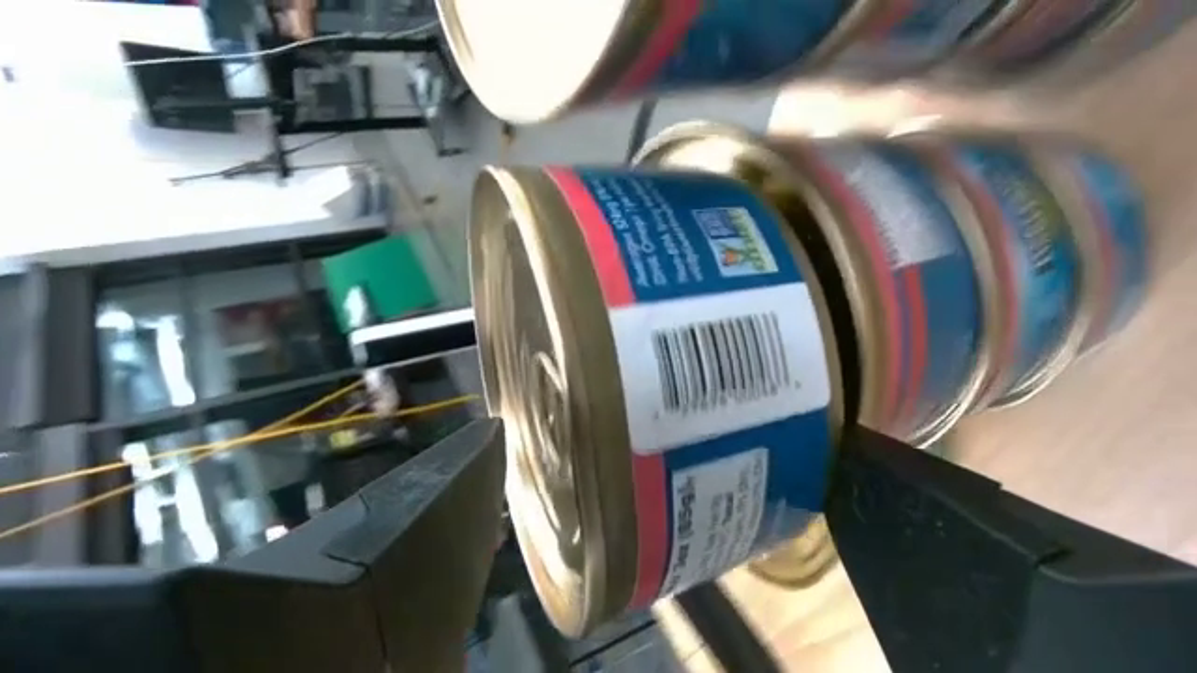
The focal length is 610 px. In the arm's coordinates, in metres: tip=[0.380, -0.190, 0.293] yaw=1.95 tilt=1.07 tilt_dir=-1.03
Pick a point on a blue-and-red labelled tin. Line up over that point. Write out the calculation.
Blue-and-red labelled tin: at (730, 374)
Spot straight below the gripper: (1104, 280)
Offset right in the picture ≈ 0.016 m (measured parallel to the ground, though from here the point appears left of the landing spot)
Offset up in the picture ≈ 0.024 m (measured parallel to the ground, though from here the point appears below the landing spot)
Picture right, in the arm's axes = (cos(yaw), sin(yaw)) = (cos(1.95), sin(1.95)) = (-0.370, 0.929)
Picture up, in the arm's axes = (-sin(yaw), cos(yaw)) = (-0.929, -0.370)
Move = offset right * picture right + offset up * picture up = 0.016 * (-0.370, 0.929) + 0.024 * (-0.929, -0.370) = (-0.028, 0.006) m
Target = tip + move = (0.380, -0.190) + (-0.028, 0.006) = (0.352, -0.184) m
Distance to move = sqrt((-0.028)^2 + 0.006^2) = 0.029 m
Already lined up (within 0.02 m)? 0.029 >= 0.02, so no
